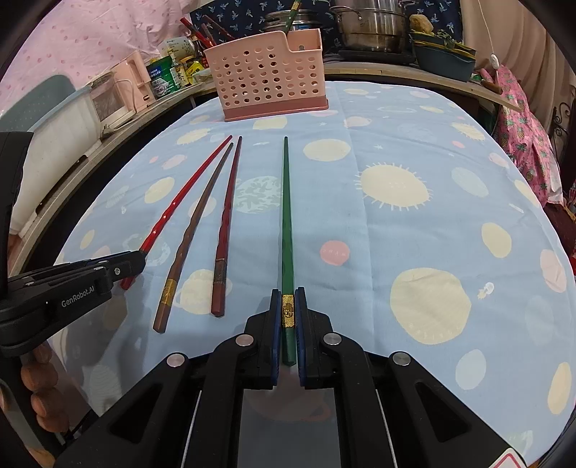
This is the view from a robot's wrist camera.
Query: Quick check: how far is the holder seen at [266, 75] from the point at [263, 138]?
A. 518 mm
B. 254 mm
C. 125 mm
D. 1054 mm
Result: C
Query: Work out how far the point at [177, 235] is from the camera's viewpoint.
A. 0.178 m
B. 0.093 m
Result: A
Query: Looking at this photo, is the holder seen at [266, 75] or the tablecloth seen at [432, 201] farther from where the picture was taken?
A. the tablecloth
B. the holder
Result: B
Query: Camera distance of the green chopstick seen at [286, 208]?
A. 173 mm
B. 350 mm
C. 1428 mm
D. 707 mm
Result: A
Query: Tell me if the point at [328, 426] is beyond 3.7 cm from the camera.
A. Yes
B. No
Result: A
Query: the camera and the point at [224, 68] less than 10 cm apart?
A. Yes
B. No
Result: B
